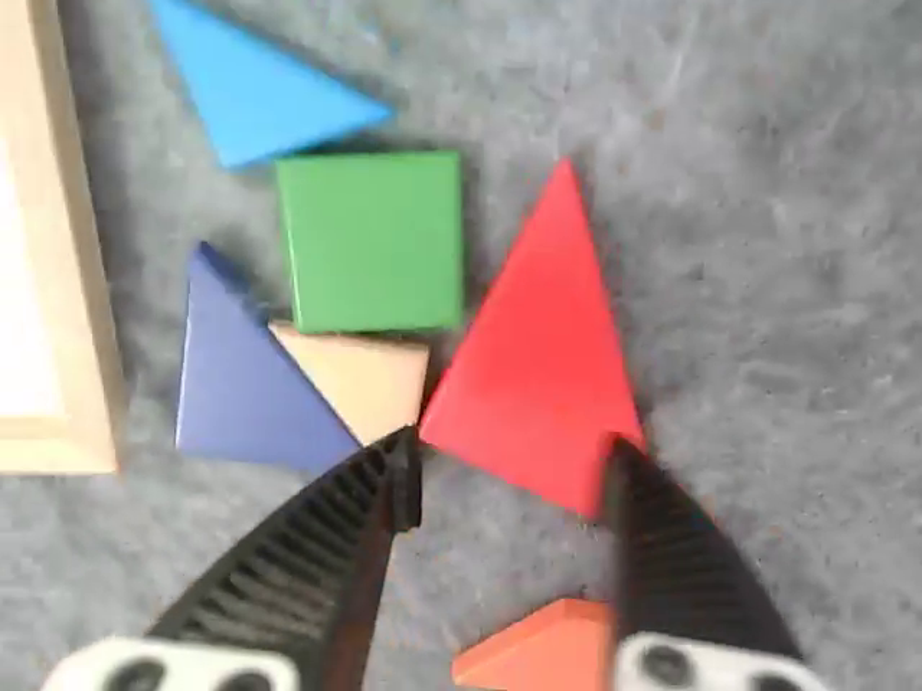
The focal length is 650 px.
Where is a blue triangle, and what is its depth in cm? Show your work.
Location: (258, 95)
Endpoints: (216, 154), (275, 46)
Span in the image = √((275 - 216)² + (154 - 46)²) = 123 px
True span ≈ 2.2 cm
Distance from the camera = focal length · true span / span in the image = 650 · 2.2 / 123 = 11.6 cm
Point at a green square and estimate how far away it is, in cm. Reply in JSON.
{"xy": [373, 241], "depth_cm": 12.9}
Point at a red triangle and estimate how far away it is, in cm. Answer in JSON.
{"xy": [539, 362], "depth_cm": 13.5}
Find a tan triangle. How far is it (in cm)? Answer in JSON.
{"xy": [360, 382], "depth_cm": 14.0}
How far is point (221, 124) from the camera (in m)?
0.121
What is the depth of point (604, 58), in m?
0.123
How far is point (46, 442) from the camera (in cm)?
14.2
